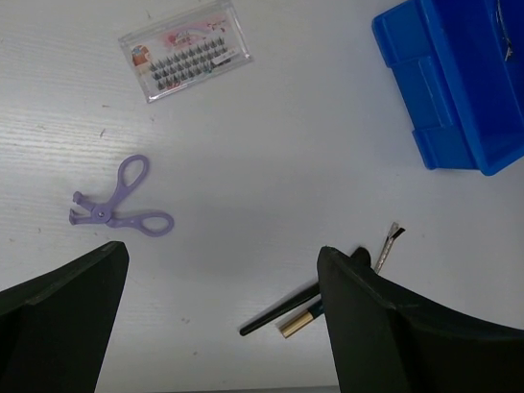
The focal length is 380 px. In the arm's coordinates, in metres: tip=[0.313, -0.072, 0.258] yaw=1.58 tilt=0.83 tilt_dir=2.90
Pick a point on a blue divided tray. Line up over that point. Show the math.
Blue divided tray: pixel (460, 45)
Where the gripper would land: (167, 206)
Offset right in the picture ~ 0.330 m
Offset up in the picture ~ 0.182 m
Picture right, in the arm's axes = (cos(yaw), sin(yaw)) = (cos(1.58), sin(1.58)) = (-0.009, 1.000)
Picture up, in the arm's axes = (-sin(yaw), cos(yaw)) = (-1.000, -0.009)
Move = offset right * picture right + offset up * picture up = 0.330 * (-0.009, 1.000) + 0.182 * (-1.000, -0.009) = (-0.185, 0.328) m
Target = tip + move = (0.313, -0.072) + (-0.185, 0.328) = (0.128, 0.256) m
Distance to move = sqrt((-0.185)**2 + 0.328**2) = 0.377 m
Lined up before the move (within 0.02 m)? 0.377 >= 0.02, so no
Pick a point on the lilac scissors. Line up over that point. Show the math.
Lilac scissors: pixel (102, 211)
Where the gripper would land: (167, 206)
Offset right in the picture ~ -0.063 m
Offset up in the picture ~ -0.003 m
Picture right, in the arm's axes = (cos(yaw), sin(yaw)) = (cos(1.58), sin(1.58)) = (-0.009, 1.000)
Picture up, in the arm's axes = (-sin(yaw), cos(yaw)) = (-1.000, -0.009)
Move = offset right * picture right + offset up * picture up = -0.063 * (-0.009, 1.000) + (-0.003) * (-1.000, -0.009) = (0.004, -0.063) m
Target = tip + move = (0.313, -0.072) + (0.004, -0.063) = (0.317, -0.135) m
Distance to move = sqrt(0.004**2 + (-0.063)**2) = 0.063 m
Lined up before the move (within 0.02 m)? 0.063 >= 0.02, so no
